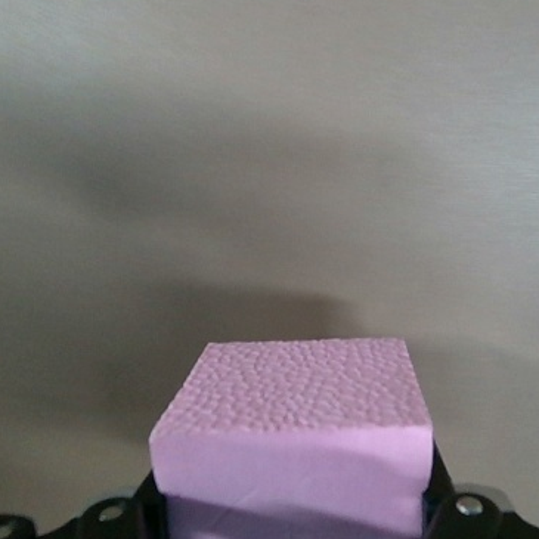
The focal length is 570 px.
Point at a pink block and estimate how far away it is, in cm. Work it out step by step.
Location: (291, 445)
Edges: (152, 465), (430, 465)
Apparent size = 430 − 152 = 278 px
True size ≈ 5.5 cm
Depth = focal length × true size ÷ apparent size = 570 × 5.5 ÷ 278 = 11.3 cm
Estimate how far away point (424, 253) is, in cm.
21.8
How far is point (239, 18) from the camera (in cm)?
21.0
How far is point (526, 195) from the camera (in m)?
0.213
